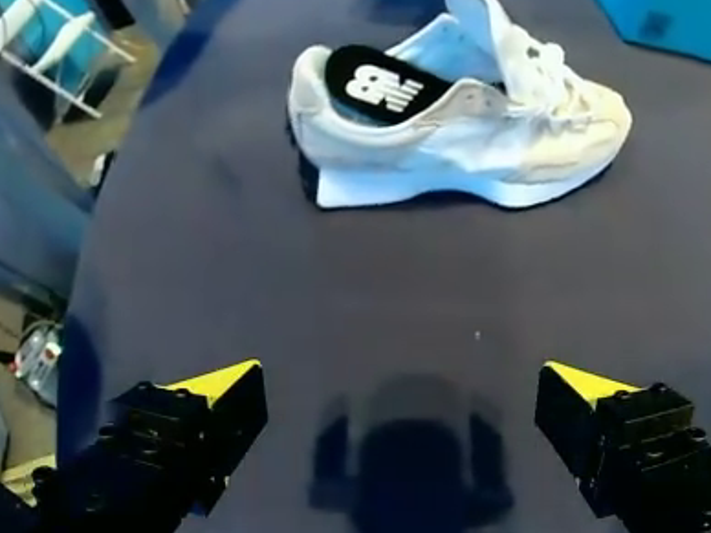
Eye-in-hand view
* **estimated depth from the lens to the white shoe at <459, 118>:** 22.2 centimeters
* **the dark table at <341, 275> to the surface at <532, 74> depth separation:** 8.8 centimeters
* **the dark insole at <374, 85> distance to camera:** 23.9 centimeters
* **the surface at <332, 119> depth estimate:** 23.6 centimeters
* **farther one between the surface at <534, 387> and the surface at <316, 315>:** the surface at <316, 315>
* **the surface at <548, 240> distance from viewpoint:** 27.9 centimeters
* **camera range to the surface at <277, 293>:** 29.9 centimeters
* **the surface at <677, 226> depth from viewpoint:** 26.2 centimeters
